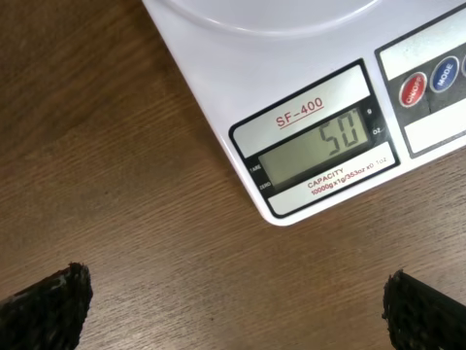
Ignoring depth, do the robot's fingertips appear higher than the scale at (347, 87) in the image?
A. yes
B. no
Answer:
B.
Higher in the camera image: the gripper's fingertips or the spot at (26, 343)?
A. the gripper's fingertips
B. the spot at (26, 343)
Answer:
A.
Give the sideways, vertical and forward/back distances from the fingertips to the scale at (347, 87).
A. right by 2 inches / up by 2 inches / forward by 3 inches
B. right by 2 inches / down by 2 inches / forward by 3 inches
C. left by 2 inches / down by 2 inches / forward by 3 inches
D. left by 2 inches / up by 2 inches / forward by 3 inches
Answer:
A.
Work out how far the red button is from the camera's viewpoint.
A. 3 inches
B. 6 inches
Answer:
B.
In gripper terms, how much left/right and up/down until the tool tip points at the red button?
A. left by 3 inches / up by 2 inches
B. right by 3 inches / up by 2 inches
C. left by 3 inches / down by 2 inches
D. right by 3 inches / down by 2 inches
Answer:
B.
